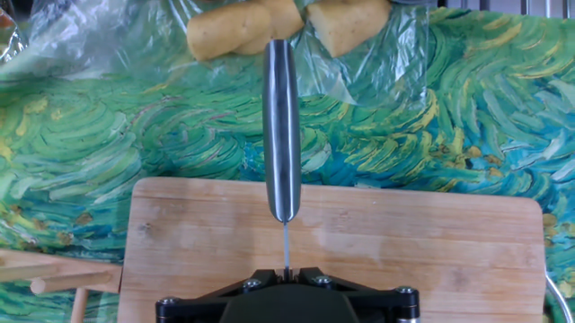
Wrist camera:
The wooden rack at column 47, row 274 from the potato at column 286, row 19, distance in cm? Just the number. 28.5
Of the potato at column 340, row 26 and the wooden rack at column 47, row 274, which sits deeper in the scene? potato
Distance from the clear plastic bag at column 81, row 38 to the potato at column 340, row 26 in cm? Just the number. 22.2
